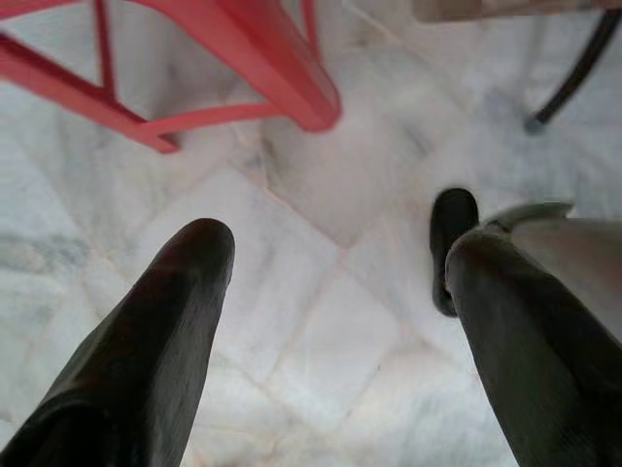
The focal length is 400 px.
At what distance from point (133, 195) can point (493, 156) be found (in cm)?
61.3

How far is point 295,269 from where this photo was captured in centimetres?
66.5

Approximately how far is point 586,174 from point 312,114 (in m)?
0.412

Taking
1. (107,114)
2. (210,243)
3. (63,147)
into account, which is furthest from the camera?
(63,147)

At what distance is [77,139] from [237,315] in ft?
1.462

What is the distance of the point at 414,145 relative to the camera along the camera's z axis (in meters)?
0.619

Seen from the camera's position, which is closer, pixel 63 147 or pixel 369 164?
pixel 369 164

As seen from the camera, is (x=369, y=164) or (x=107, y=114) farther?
(x=369, y=164)

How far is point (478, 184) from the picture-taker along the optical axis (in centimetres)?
60.6

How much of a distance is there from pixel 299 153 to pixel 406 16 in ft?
0.876

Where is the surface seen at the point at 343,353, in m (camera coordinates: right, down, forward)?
(0.048, 0.198, 0.659)

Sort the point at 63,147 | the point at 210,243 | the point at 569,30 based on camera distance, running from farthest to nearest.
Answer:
the point at 63,147 > the point at 569,30 > the point at 210,243

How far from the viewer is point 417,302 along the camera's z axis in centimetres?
63.1

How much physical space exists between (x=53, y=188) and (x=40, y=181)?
0.111ft

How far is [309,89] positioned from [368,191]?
203mm

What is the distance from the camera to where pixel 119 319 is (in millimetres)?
62

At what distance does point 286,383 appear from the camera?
683 millimetres

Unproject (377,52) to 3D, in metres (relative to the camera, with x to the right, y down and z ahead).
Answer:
(0.099, -0.287, 0.618)

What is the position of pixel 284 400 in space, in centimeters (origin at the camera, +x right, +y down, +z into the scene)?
(-5.3, 28.8, 68.7)

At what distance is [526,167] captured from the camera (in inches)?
23.31

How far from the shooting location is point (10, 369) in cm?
80.6

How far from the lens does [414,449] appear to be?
0.650m

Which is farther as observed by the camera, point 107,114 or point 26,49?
point 107,114
